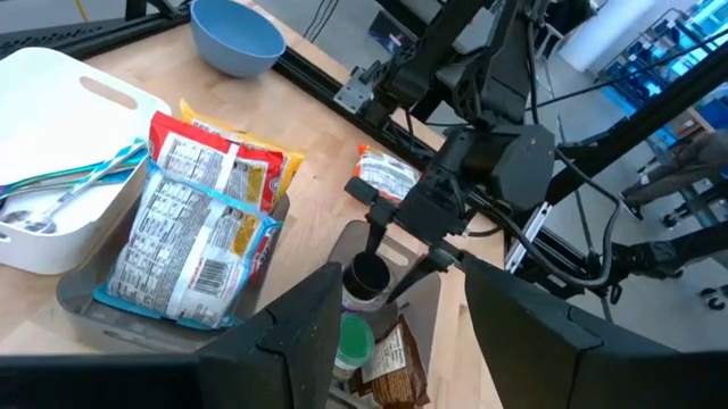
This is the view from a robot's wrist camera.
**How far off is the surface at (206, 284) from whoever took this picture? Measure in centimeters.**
around 32.3cm

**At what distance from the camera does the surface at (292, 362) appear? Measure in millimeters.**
around 62mm

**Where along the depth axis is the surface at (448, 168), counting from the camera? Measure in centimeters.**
around 39.0cm

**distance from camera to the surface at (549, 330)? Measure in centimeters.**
around 6.5cm

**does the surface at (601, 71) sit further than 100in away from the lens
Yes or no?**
yes

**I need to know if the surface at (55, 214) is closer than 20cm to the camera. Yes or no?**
no

